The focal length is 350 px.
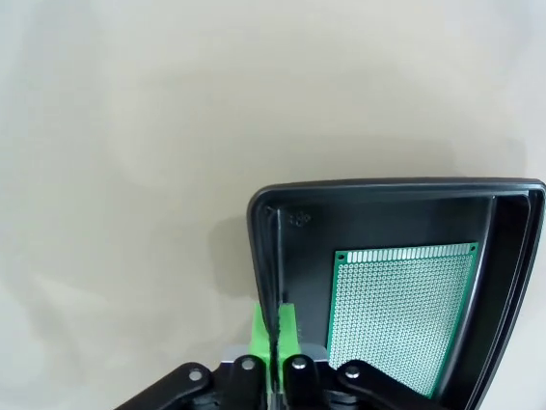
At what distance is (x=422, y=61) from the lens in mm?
133

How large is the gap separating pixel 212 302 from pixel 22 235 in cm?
10.3

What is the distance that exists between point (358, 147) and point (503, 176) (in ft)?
0.28

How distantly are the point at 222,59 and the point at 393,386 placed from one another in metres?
0.13

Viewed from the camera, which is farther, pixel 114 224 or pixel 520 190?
pixel 114 224

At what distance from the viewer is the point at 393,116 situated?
140 millimetres

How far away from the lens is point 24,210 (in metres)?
0.14

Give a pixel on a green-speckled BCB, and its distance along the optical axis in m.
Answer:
(405,312), 0.171 m

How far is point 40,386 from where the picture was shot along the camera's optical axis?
17.2cm

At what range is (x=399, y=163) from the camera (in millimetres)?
147

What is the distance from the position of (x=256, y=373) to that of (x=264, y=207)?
0.06 metres

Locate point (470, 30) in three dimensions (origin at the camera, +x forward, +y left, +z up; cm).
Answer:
(12.9, -9.1, 8.2)

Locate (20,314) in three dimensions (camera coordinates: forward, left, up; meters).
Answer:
(0.155, 0.145, -0.061)

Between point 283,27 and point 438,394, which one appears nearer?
point 283,27

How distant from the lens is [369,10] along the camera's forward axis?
12.5cm

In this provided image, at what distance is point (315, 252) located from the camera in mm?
155

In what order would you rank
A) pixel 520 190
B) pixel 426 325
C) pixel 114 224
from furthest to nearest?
1. pixel 426 325
2. pixel 114 224
3. pixel 520 190

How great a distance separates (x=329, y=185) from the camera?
0.12 meters
